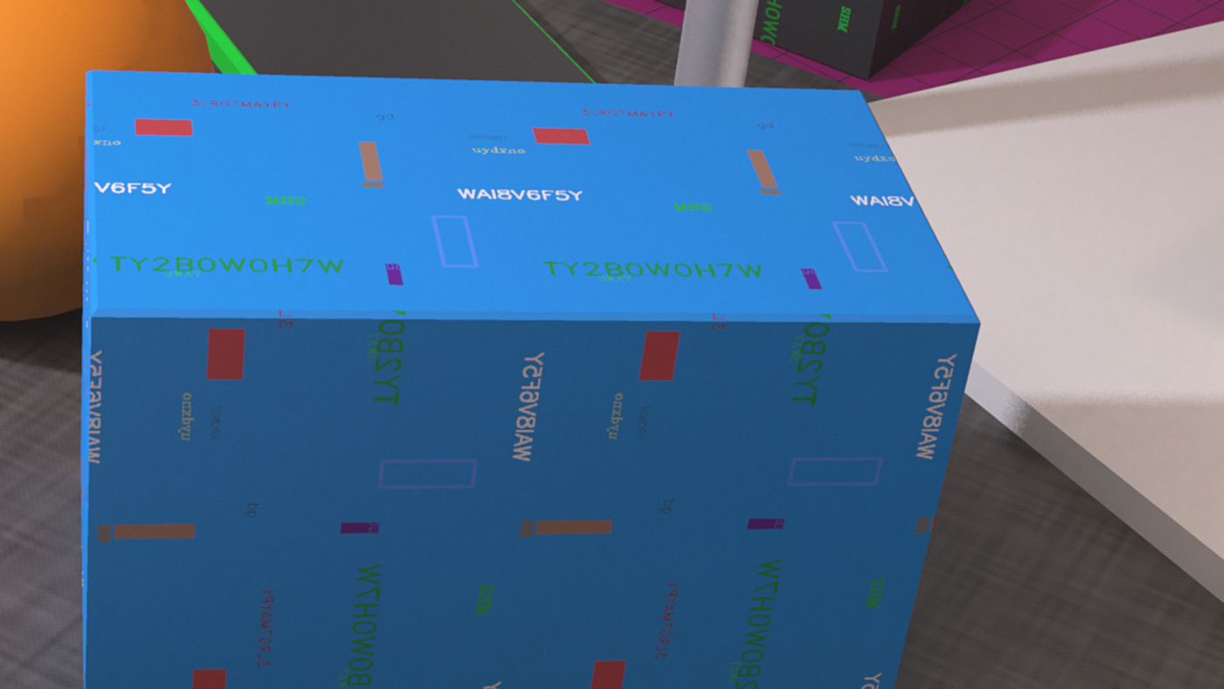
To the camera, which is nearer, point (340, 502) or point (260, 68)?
point (340, 502)

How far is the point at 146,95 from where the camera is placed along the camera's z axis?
380 millimetres

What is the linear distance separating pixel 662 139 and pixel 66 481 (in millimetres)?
114

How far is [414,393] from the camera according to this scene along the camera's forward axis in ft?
1.14

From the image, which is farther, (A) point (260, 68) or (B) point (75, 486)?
(A) point (260, 68)

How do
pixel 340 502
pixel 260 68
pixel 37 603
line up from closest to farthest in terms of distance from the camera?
1. pixel 340 502
2. pixel 37 603
3. pixel 260 68

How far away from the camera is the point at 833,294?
0.36 metres

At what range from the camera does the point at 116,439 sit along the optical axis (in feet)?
1.13

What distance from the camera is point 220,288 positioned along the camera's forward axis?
340mm

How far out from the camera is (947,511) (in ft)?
1.46

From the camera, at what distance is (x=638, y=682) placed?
0.38 meters

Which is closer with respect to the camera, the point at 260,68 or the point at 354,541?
the point at 354,541

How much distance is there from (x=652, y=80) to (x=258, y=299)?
23.5 cm

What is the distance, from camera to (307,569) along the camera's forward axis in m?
0.36

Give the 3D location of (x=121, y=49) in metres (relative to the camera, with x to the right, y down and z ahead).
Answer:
(-0.080, -0.048, 0.424)

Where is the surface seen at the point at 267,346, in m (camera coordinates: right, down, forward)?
(-0.045, 0.000, 0.340)

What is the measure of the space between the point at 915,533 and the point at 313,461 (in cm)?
8.9

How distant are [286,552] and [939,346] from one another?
0.308 feet

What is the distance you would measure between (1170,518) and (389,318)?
0.16 meters

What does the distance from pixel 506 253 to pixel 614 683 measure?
69 mm

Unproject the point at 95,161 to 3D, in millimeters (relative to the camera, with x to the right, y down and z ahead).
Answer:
(-72, -25, 363)

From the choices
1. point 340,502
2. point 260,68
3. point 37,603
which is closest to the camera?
point 340,502

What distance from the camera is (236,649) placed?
36.8 cm
